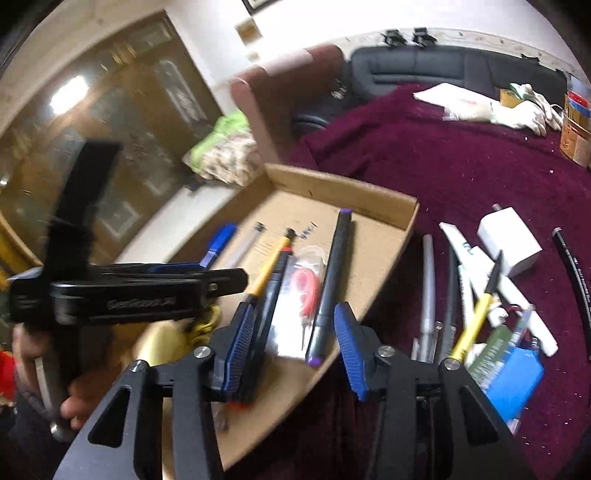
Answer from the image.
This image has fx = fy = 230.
**camera to the spot at pixel 457,195 longer than camera to the spot at pixel 307,401?
[A] No
[B] Yes**
B

**how about the spot at pixel 310,334, is it farther than 22 cm from the camera
[A] No
[B] Yes**
A

**What's the depth to the spot at pixel 422,326?
[A] 14.1 cm
[B] 27.1 cm**
A

**The spot at pixel 277,317 is further than the spot at pixel 266,404 by how much?
[A] 3.8 cm
[B] 7.0 cm
[C] 2.1 cm**
A

**Based on this photo, what's the distance between the spot at pixel 357,309 and the spot at pixel 310,334?
[A] 8.4 cm
[B] 4.0 cm**
B

